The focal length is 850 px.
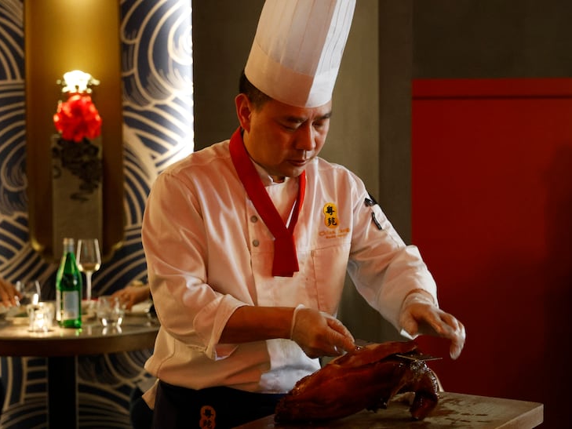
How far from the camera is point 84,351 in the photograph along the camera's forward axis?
3.36 meters

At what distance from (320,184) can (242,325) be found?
19.4 inches

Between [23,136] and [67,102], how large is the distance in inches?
14.4

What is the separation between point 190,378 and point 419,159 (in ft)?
7.57

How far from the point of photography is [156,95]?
517 cm

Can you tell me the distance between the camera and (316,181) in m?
2.07

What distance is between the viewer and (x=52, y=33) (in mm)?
5076

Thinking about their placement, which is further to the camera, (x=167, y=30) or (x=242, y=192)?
(x=167, y=30)

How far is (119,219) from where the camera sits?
5200 mm

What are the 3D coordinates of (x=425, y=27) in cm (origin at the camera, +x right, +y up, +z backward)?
(75, 101, -461)

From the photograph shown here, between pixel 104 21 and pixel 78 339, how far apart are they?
2.41 metres

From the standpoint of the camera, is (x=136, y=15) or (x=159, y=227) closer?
(x=159, y=227)

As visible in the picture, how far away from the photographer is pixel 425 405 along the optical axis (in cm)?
169

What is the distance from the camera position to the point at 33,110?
16.7 feet

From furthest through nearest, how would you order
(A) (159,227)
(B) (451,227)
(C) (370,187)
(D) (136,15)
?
(D) (136,15), (B) (451,227), (C) (370,187), (A) (159,227)

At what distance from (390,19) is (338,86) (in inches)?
11.7

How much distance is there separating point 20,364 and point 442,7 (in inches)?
127

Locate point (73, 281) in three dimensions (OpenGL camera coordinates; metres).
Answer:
(-0.91, -0.29, -3.66)

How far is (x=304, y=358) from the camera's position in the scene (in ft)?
6.31

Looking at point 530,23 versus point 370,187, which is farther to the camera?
point 530,23

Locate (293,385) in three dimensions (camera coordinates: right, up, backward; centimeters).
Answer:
(2, -38, -192)

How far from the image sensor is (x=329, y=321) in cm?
165

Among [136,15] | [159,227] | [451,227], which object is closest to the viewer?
[159,227]
